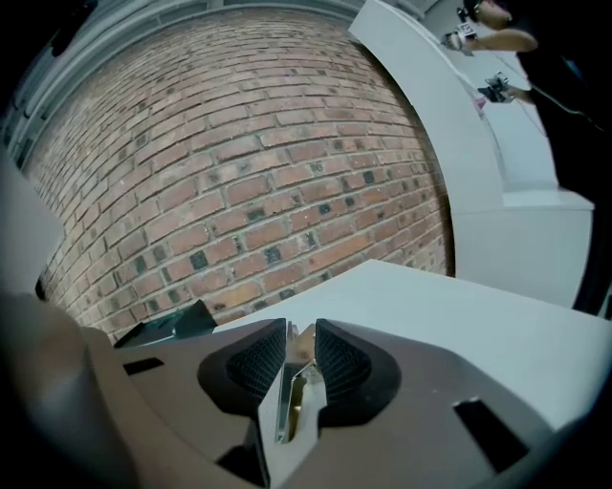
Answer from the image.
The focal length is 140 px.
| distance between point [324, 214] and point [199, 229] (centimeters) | 32.4 |
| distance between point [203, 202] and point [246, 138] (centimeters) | 20.2 |
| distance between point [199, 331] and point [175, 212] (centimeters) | 29.0 |
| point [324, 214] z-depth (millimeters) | 385 |
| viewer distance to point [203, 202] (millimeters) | 305 |
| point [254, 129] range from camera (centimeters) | 31.8 |
